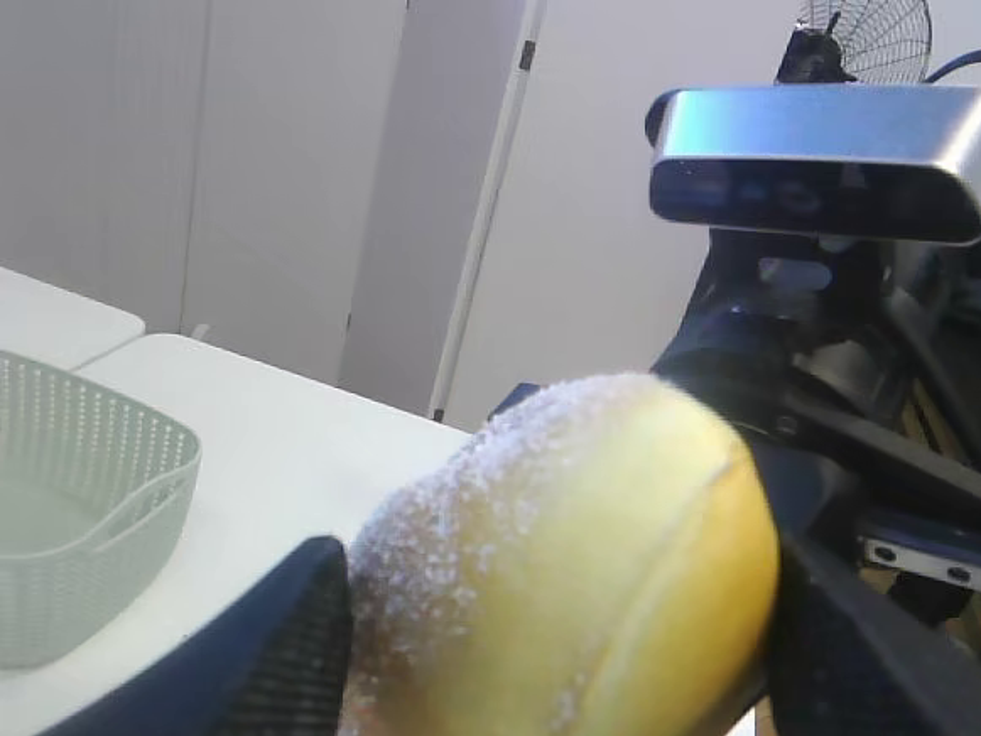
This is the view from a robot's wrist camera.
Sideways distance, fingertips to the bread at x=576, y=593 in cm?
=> right by 0.2 cm
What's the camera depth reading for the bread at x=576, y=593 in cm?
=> 9.4 cm
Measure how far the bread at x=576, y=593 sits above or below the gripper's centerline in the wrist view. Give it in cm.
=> up by 1.6 cm
